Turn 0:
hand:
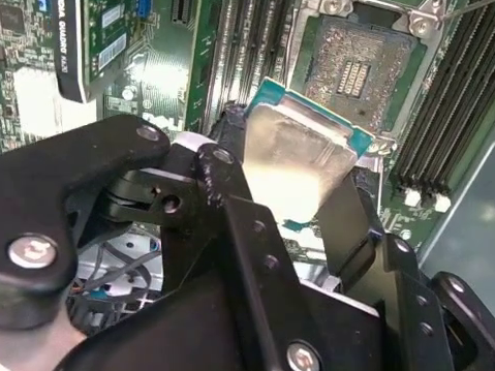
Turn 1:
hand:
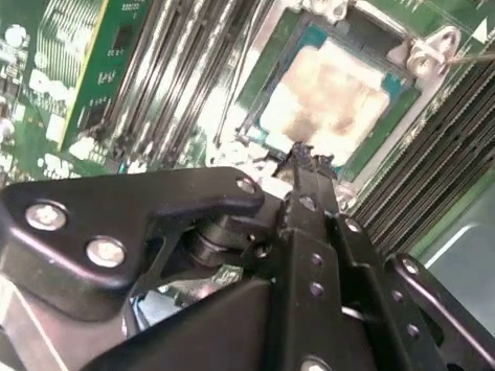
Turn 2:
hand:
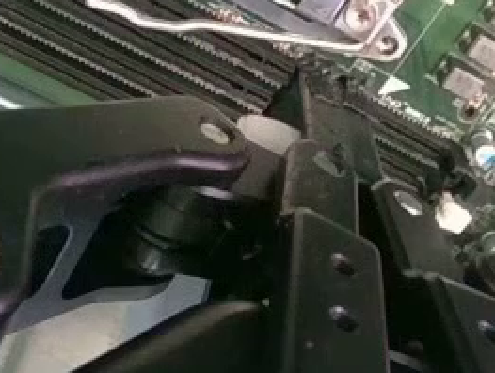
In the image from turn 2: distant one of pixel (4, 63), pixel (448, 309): pixel (4, 63)
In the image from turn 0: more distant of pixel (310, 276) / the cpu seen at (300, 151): pixel (310, 276)
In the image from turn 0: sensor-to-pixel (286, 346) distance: 6.2 cm
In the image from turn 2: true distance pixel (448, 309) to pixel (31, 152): 5.5 cm
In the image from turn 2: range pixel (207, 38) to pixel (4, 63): 5.6 cm
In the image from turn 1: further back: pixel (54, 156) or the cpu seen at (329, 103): pixel (54, 156)
